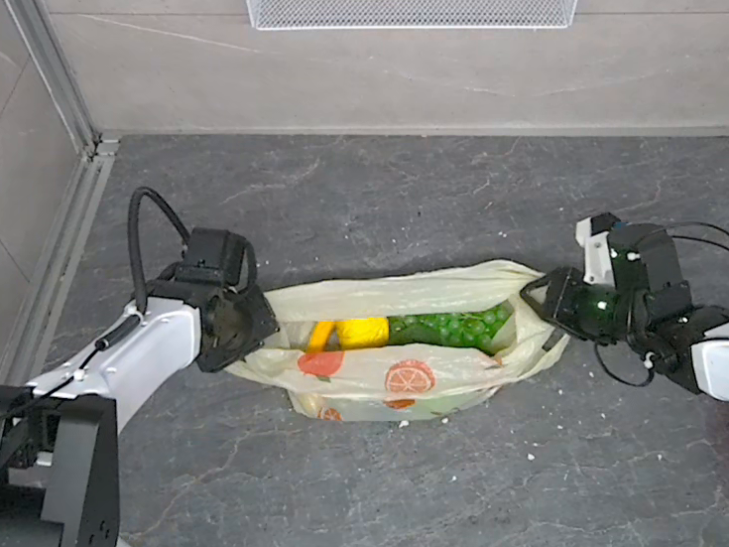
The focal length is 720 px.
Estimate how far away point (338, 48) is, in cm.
114.2
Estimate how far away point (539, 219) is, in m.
1.121
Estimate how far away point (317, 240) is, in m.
1.093
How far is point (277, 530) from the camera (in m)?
0.833
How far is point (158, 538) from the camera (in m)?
0.826
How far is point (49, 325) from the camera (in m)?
1.023
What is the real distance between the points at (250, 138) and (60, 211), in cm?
33.3
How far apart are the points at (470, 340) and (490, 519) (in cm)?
22.0
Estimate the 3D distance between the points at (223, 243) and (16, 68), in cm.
54.7
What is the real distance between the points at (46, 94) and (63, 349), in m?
0.423
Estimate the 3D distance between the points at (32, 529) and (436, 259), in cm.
69.9
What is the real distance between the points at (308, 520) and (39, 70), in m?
0.780
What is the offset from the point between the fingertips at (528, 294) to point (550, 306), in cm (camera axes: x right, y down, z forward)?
0.7, -0.1, -10.5
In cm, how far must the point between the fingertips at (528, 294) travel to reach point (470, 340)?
10.6
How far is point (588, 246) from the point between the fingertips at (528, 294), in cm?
10.7
